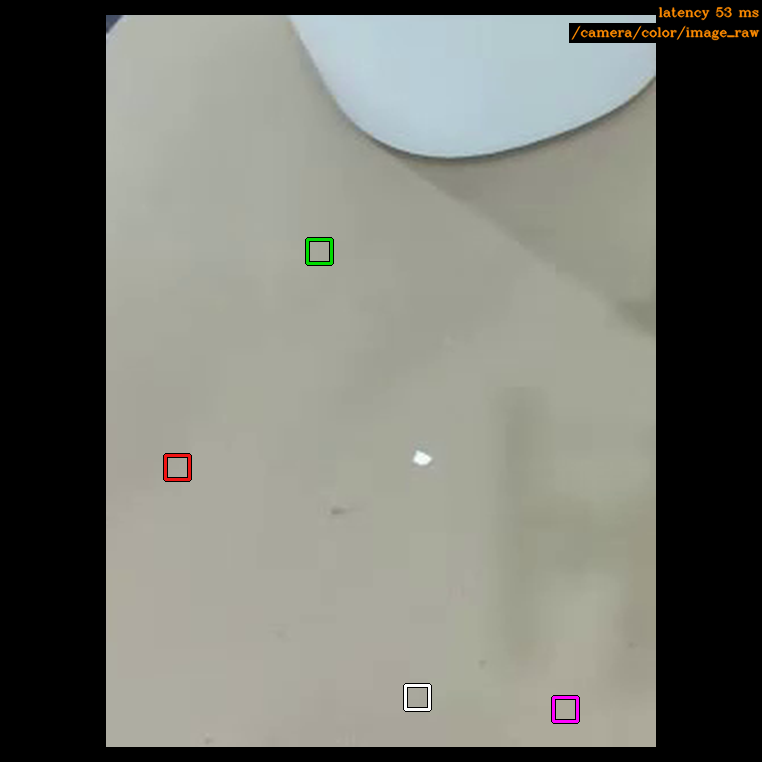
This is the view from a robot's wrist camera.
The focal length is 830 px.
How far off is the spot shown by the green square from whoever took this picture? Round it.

11 inches

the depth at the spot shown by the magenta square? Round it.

9 inches

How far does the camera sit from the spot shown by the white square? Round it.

9 inches

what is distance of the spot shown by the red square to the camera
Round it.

11 inches

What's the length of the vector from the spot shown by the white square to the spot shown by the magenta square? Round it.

2 inches

